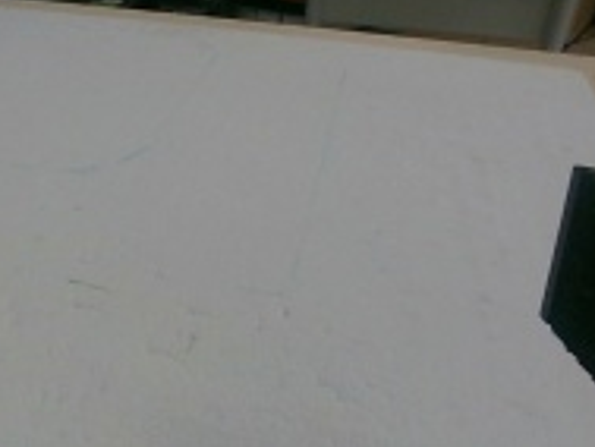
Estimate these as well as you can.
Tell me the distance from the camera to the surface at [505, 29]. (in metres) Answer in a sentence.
The distance from the camera to the surface at [505, 29] comes out to 1.80m.

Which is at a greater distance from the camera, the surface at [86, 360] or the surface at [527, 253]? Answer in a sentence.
Comparing the surface at [527, 253] and the surface at [86, 360], the more distant object is the surface at [527, 253].

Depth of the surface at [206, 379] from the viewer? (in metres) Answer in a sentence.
From where the picture was taken, the surface at [206, 379] is about 0.18m away.

